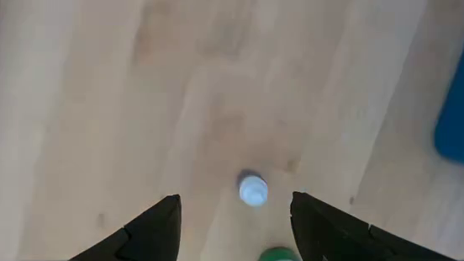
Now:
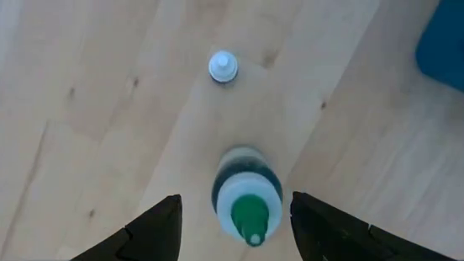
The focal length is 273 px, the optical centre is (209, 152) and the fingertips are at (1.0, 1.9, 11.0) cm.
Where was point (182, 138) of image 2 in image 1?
[216, 250]
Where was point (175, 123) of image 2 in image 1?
[207, 237]
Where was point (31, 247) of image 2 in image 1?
out of view
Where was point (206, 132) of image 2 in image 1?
[239, 241]
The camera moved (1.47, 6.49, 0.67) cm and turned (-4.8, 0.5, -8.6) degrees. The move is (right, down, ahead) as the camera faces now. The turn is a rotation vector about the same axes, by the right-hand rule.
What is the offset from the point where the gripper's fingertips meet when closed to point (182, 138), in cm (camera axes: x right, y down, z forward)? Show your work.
Same point in image 1: (216, 250)
Lens distortion: small
Without the rotation = (216, 250) rotated by (4.8, -0.5, 8.6) degrees = (201, 225)
Disparity in y = 225 - 138 = 87 px
Pixels from centre = 225 - 152 = 73 px
Depth = (focal length * move down - pixels from centre * move ahead) / disparity = (273 * 6.49 - 73 * 0.67) / 87 = (1771.77 - 48.91) / 87 = 1722.86 / 87 = 19.8 cm
Right of the camera = (x - centre x) * depth / focal length = (182 - 209) * 19.8 / 273 = -2.0 cm
Down from the camera = (y - centre y) * depth / focal length = (138 - 152) * 19.8 / 273 = -1.0 cm
Offset = (right, down, depth) - fingertips = (-2.0, -1.0, 19.8) - (1.0, 1.9, 11.0) = (-3.0, -2.9, 8.8) cm
Would the fingertips close on that exact spot? no
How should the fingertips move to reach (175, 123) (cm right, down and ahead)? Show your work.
Same point in image 1: (207, 237)
Lens distortion: small
Without the rotation = (207, 237) rotated by (4.8, -0.5, 8.6) degrees = (194, 211)
Disparity in y = 211 - 123 = 88 px
Pixels from centre = 211 - 152 = 59 px
Depth = (focal length * move down - pixels from centre * move ahead) / disparity = (273 * 6.49 - 59 * 0.67) / 88 = (1771.77 - 39.53) / 88 = 1732.24 / 88 = 19.7 cm
Right of the camera = (x - centre x) * depth / focal length = (175 - 209) * 19.7 / 273 = -2.5 cm
Down from the camera = (y - centre y) * depth / focal length = (123 - 152) * 19.7 / 273 = -2.1 cm
Offset = (right, down, depth) - fingertips = (-2.5, -2.1, 19.7) - (1.0, 1.9, 11.0) = (-3.5, -4.0, 8.7) cm
Would the fingertips close on that exact spot? no
